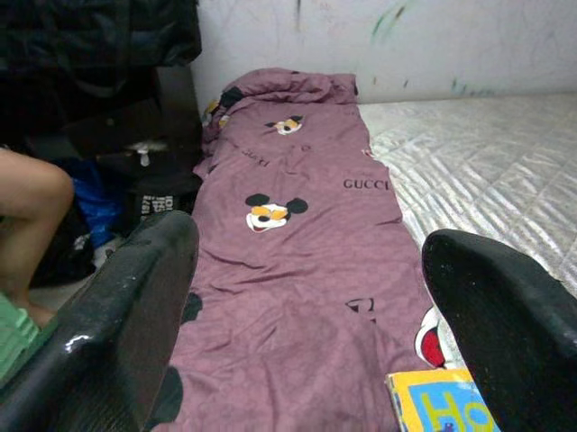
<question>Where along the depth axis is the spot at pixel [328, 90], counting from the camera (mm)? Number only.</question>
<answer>1226</answer>
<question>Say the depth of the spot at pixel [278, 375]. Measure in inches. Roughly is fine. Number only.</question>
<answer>15</answer>
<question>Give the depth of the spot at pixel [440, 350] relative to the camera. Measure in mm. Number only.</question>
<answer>457</answer>
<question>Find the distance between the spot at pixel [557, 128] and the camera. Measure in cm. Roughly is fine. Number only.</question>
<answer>107</answer>
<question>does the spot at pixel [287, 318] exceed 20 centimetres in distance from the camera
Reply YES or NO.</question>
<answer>YES</answer>
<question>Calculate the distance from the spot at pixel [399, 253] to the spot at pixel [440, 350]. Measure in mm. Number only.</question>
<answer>194</answer>
